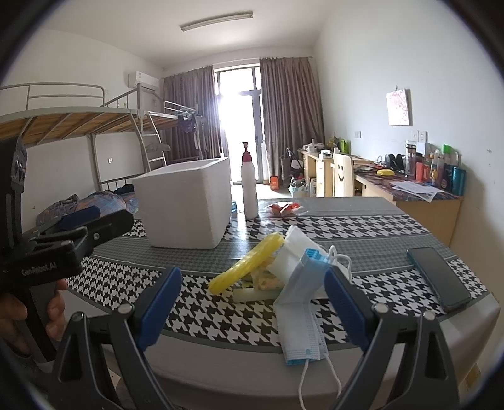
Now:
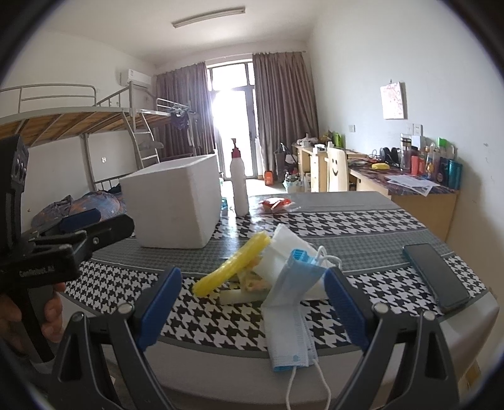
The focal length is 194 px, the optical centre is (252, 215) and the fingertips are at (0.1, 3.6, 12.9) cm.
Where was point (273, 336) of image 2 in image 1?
[286, 332]
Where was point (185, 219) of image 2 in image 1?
[197, 221]
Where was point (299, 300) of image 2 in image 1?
[309, 299]
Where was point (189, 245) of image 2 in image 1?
[201, 245]
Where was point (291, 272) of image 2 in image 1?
[304, 270]
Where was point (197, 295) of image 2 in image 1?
[210, 293]
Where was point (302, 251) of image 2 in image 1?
[314, 251]
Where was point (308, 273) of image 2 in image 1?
[321, 271]
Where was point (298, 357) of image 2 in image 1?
[310, 351]
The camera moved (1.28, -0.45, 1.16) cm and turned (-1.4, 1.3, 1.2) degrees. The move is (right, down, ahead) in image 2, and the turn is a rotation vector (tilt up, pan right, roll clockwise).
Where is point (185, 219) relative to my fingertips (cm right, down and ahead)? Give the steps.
In image 1: (197, 221)
Lens distortion: small
Corrected for the turn = (197, 221) rotated by (1.4, -1.3, -1.2) degrees = (192, 217)
Shift in x = 192 − 185 = 7 px, too small to triangulate
Depth by eye ≈ 33.6 cm
Right of the camera ≈ -12.2 cm
Down from the camera ≈ 0.8 cm
From the fingertips = (right, down, depth) − fingertips = (-12.2, 0.8, 33.6) − (0.1, 3.6, 12.9) = (-12.3, -2.8, 20.7) cm
Between the fingers? no
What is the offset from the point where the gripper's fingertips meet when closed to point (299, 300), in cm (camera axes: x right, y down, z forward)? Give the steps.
In image 1: (309, 299)
Lens distortion: too large to triangulate
Depth by eye ≈ 20.5 cm
Right of the camera ≈ 5.4 cm
Down from the camera ≈ 9.9 cm
From the fingertips = (right, down, depth) − fingertips = (5.4, 9.9, 20.5) − (0.1, 3.6, 12.9) = (5.3, 6.3, 7.6) cm
Between the fingers? no
